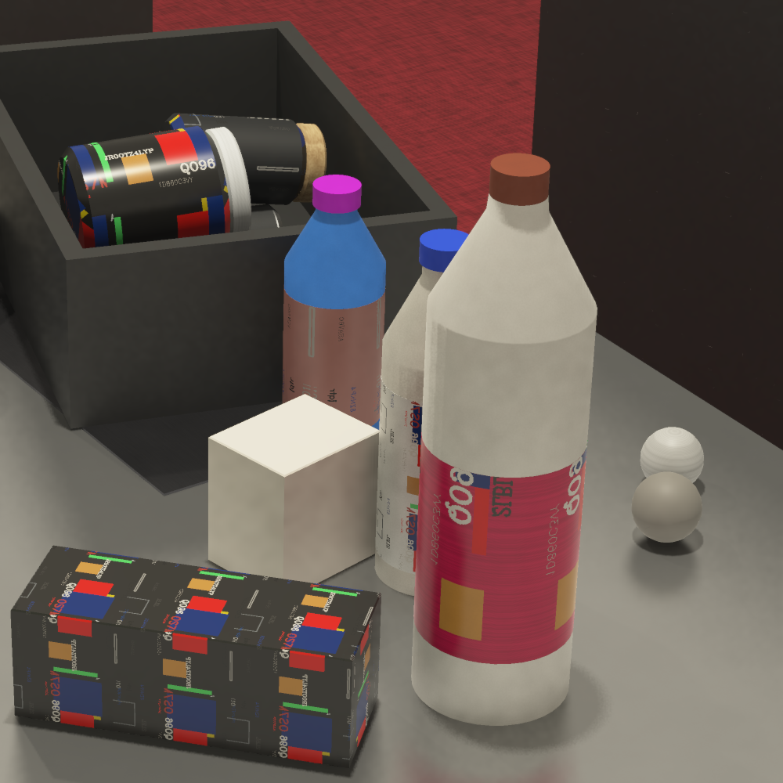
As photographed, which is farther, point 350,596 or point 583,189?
point 583,189

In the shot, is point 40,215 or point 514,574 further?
point 40,215

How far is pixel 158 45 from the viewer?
2031 millimetres

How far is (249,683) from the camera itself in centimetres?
140.8

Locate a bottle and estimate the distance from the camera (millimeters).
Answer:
[335,305], 1665 millimeters

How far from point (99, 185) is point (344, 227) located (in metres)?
0.202

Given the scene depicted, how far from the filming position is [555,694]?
57.85 inches

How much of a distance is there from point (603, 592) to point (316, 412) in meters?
0.200

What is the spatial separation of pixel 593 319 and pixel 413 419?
0.583 feet

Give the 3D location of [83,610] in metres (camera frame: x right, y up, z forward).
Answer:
(-0.163, -0.116, 1.422)

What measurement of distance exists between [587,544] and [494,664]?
0.208m

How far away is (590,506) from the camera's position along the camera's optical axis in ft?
5.484

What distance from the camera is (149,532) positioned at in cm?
162.7

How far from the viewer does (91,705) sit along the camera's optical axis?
4.717ft

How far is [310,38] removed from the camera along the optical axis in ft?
16.391

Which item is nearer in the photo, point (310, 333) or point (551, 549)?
point (551, 549)

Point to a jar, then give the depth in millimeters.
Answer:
(155, 187), 1780 millimeters

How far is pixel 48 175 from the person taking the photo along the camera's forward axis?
2051 millimetres

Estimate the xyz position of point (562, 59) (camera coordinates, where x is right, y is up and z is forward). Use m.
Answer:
(0.148, 0.288, 2.328)
